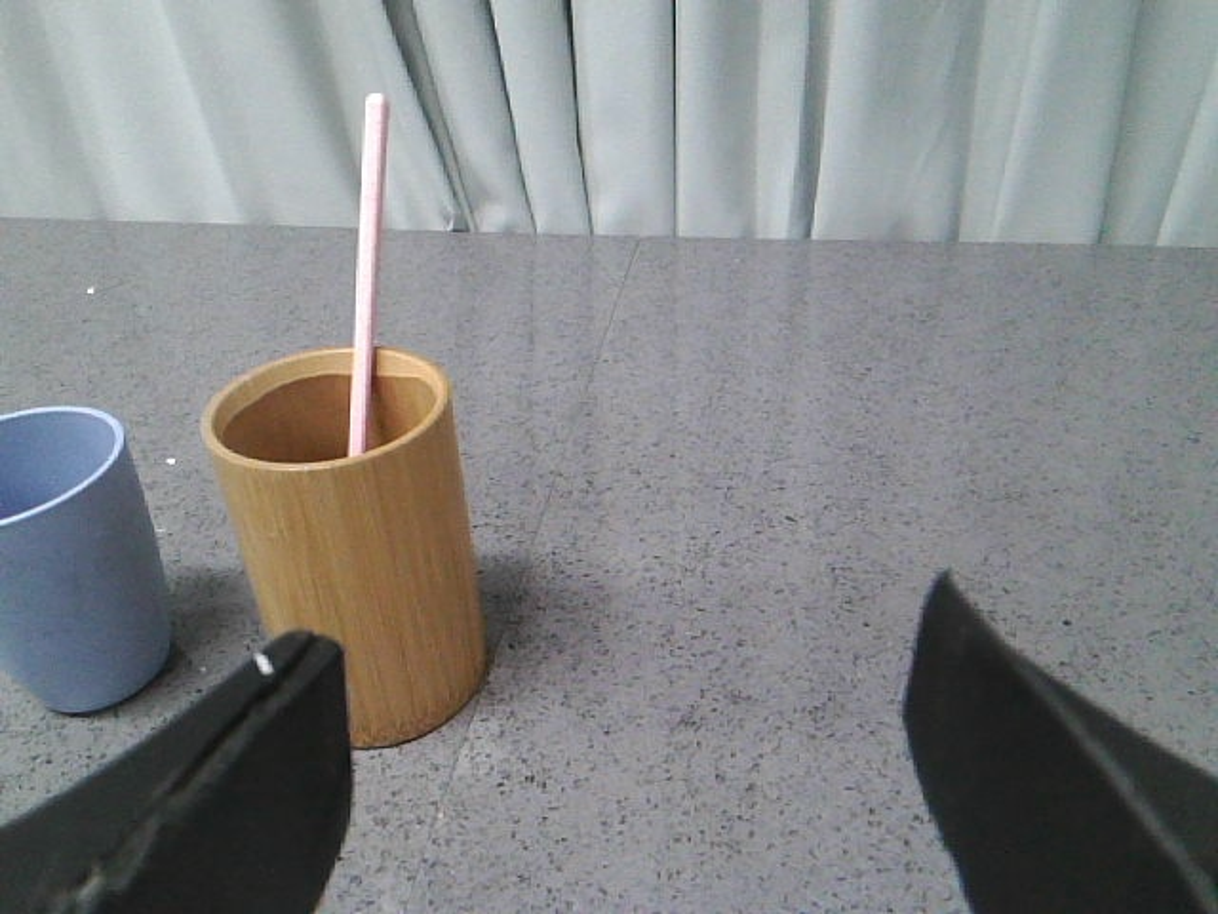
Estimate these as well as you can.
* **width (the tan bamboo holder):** 0.078 metres
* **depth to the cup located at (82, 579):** 0.339 metres
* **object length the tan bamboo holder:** 0.150 metres
